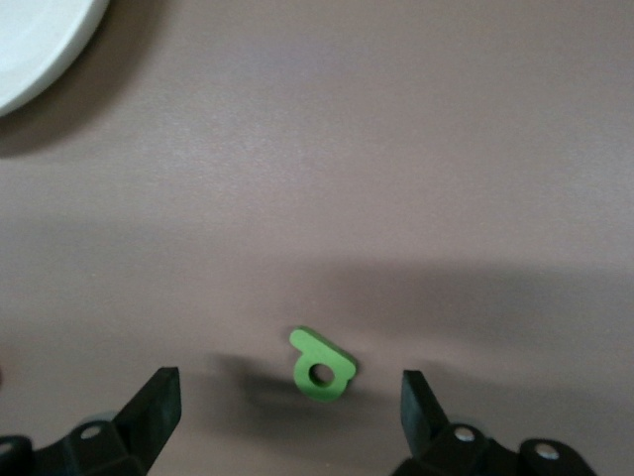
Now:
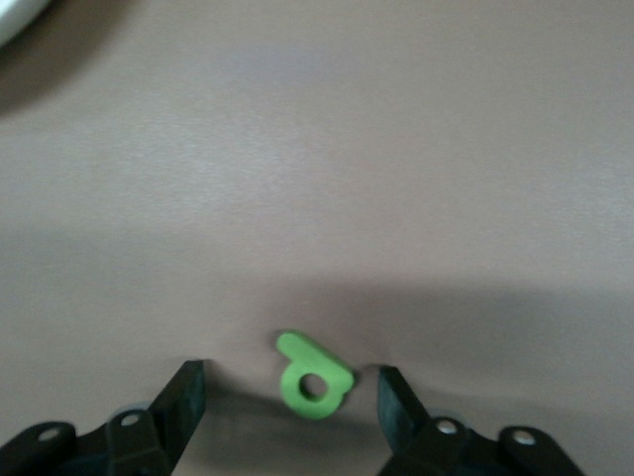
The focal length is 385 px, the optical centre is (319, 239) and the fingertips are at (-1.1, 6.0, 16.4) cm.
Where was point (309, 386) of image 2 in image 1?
[318, 374]
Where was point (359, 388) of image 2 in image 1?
[362, 375]
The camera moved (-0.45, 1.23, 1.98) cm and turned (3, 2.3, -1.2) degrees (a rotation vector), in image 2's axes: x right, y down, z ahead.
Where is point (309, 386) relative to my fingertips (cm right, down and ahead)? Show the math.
Same point in image 1: (318, 374)
Lens distortion: small
With the camera's turn undone = (318, 374) rotated by (-3, -2.3, 1.2) degrees = (299, 397)
Disparity in y = 397 - 386 = 11 px
Pixels from centre = 397 - 239 = 158 px
Depth = (focal length · move down - pixels from centre · move ahead) / disparity = (385 · 1.23 - 158 · 1.98) / 11 = (473.55 - 312.84) / 11 = 160.71 / 11 = 14.6 cm
Right of the camera = (x - centre x) · depth / focal length = (309 - 319) · 14.6 / 385 = -0.4 cm
Down from the camera = (y - centre y) · depth / focal length = (386 - 239) · 14.6 / 385 = 5.6 cm
Offset = (right, down, depth) - fingertips = (-0.4, 5.6, 14.6) - (-1.1, 6.0, 16.4) = (0.7, -0.4, -1.8) cm
If I closed now, would that point be between the fingertips? yes
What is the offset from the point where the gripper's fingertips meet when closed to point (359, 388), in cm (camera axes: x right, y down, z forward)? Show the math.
Same point in image 1: (362, 375)
Lens distortion: small
With the camera's turn undone = (362, 375) rotated by (-3, -2.3, 1.2) degrees = (344, 398)
Disparity in x = 344 - 359 = -15 px
Pixels from centre = 344 - 319 = 25 px
Depth = (focal length · move right - pixels from centre · move ahead) / disparity = (385 · (-0.45) - 25 · 1.98) / (-15) = (-173.25 - 49.5) / (-15) = -222.75 / (-15) = 14.8 cm
Right of the camera = (x - centre x) · depth / focal length = (359 - 319) · 14.8 / 385 = 1.5 cm
Down from the camera = (y - centre y) · depth / focal length = (388 - 239) · 14.8 / 385 = 5.7 cm
Offset = (right, down, depth) - fingertips = (1.5, 5.7, 14.8) - (-1.1, 6.0, 16.4) = (2.6, -0.3, -1.6) cm
If I closed now, would that point be between the fingertips? maybe
